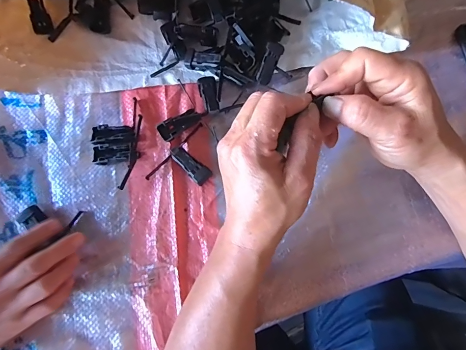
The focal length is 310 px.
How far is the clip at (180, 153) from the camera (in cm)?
33.4
